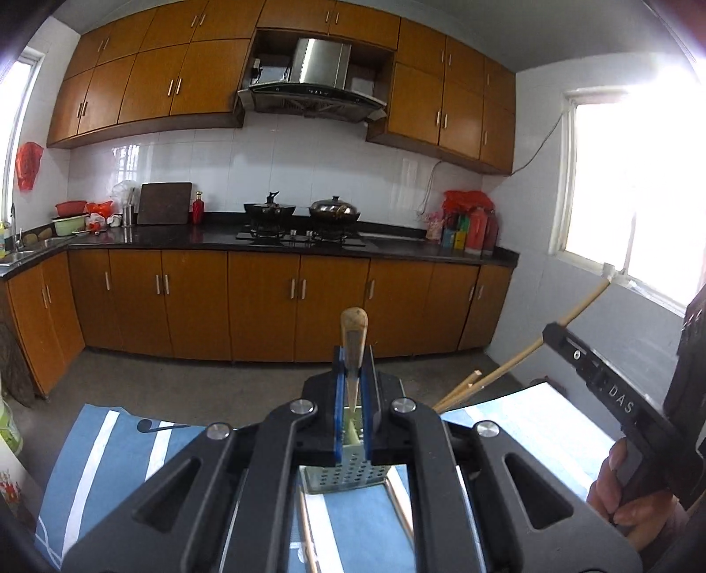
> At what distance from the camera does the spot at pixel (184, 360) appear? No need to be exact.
1.5 meters
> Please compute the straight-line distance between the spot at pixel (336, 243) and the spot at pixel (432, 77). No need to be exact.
1.3 meters
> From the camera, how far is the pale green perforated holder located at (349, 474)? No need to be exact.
0.3 meters
